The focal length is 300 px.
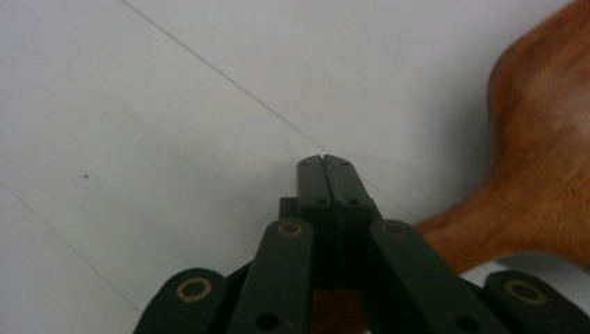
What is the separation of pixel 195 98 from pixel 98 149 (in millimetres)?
46

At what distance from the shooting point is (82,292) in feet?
0.391

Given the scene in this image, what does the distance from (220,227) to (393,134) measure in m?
0.074

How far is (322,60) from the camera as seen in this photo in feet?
0.387

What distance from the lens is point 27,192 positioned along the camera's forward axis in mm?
125

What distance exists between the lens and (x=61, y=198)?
0.124m

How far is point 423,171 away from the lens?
0.362 feet

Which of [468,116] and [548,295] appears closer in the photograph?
[548,295]

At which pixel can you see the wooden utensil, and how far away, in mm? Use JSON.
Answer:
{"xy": [536, 160], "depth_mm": 75}

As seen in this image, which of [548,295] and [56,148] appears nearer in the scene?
[548,295]

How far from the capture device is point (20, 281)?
12.2cm

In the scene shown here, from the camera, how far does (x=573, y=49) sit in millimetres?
74

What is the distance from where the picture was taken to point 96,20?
5.09 inches

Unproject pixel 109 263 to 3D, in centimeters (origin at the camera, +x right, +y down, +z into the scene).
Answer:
(-7.3, 3.9, 11.9)

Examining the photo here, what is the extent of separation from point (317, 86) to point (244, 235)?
0.064 metres

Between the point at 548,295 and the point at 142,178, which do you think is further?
the point at 142,178

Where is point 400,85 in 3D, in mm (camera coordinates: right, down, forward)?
(40, -31, 114)

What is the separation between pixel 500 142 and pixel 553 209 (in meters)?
0.020
